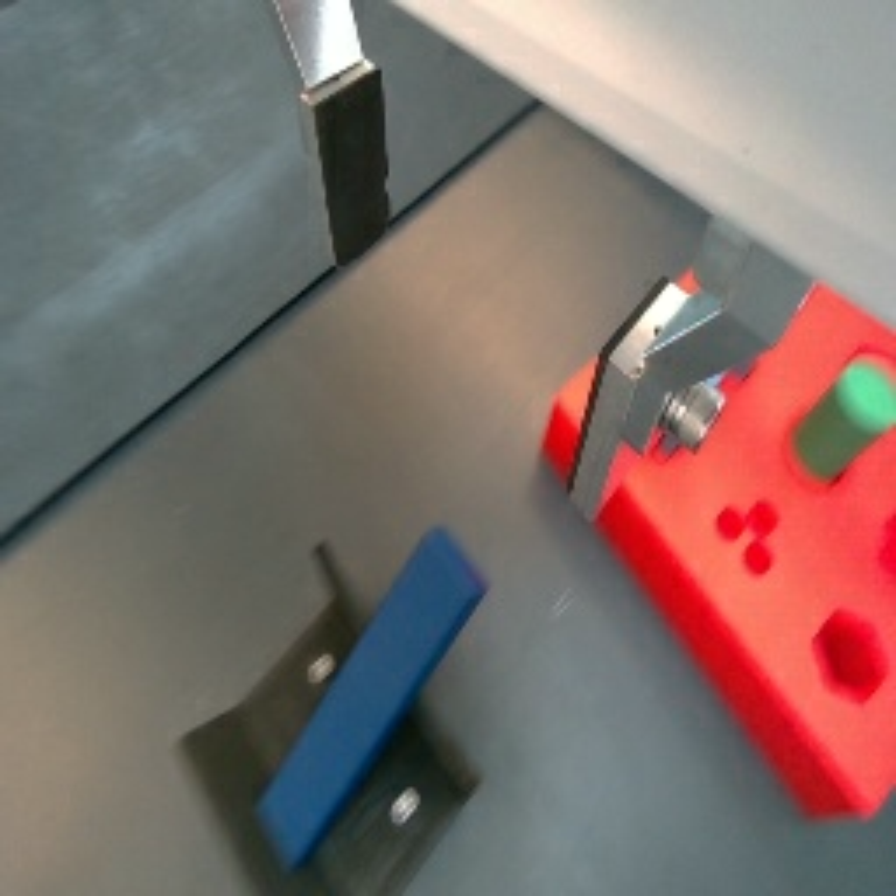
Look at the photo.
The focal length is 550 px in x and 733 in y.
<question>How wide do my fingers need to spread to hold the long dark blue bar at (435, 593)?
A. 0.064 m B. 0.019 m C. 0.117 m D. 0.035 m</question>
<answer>D</answer>
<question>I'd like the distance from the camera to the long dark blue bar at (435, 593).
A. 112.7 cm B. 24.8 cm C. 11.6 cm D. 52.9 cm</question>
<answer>B</answer>
